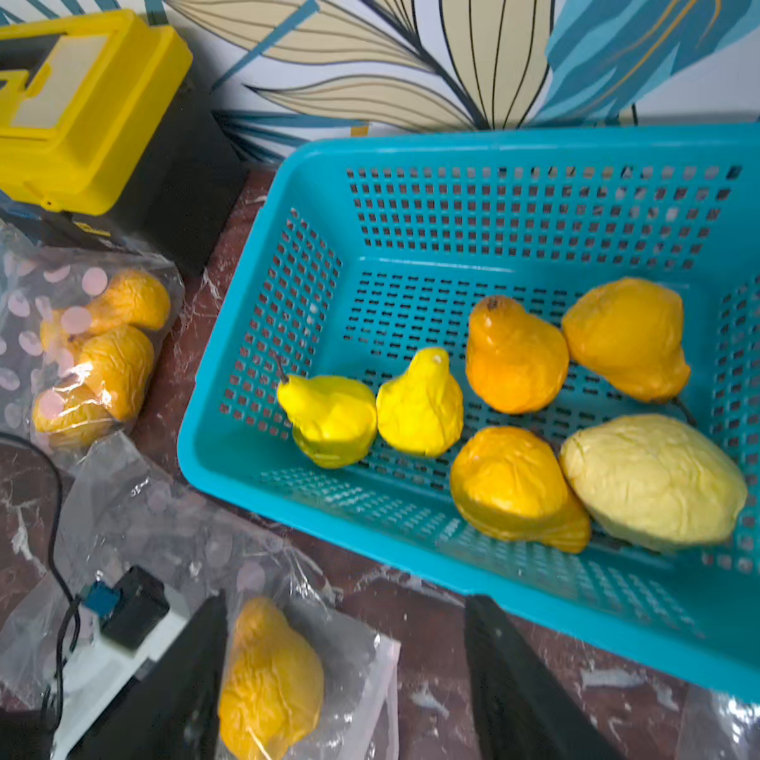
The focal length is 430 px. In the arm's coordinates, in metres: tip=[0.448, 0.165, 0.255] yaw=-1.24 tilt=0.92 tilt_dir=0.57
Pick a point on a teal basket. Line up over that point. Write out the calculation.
Teal basket: at (602, 624)
Where the gripper would land: (444, 591)
Error right in the picture ≈ 0.076 m
Error up in the picture ≈ -0.008 m
Picture right, in the arm's axes = (cos(yaw), sin(yaw)) = (cos(-1.24), sin(-1.24)) = (0.325, -0.946)
Picture up, in the arm's axes = (-sin(yaw), cos(yaw)) = (0.946, 0.325)
Move = error right × picture right + error up × picture up = 0.076 × (0.325, -0.946) + (-0.008) × (0.946, 0.325) = (0.017, -0.074) m
New position = tip + move = (0.448, 0.165) + (0.017, -0.074) = (0.465, 0.091) m
Length of the move = √(0.017² + (-0.074)²) = 0.076 m
Lined up before the move (within 0.02 m)? 0.076 ≥ 0.02, so no
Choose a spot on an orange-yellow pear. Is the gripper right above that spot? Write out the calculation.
Orange-yellow pear: at (269, 677)
Where the gripper would land: (444, 591)
Error right in the picture ≈ -0.110 m
Error up in the picture ≈ -0.047 m
Picture right, in the arm's axes = (cos(yaw), sin(yaw)) = (cos(-1.24), sin(-1.24)) = (0.325, -0.946)
Picture up, in the arm's axes = (-sin(yaw), cos(yaw)) = (0.946, 0.325)
Move = error right × picture right + error up × picture up = -0.110 × (0.325, -0.946) + (-0.047) × (0.946, 0.325) = (-0.080, 0.089) m
New position = tip + move = (0.448, 0.165) + (-0.080, 0.089) = (0.368, 0.254) m
Length of the move = √((-0.080)² + 0.089²) = 0.120 m
Lined up (within 0.02 m)? 0.120 ≥ 0.02, so no
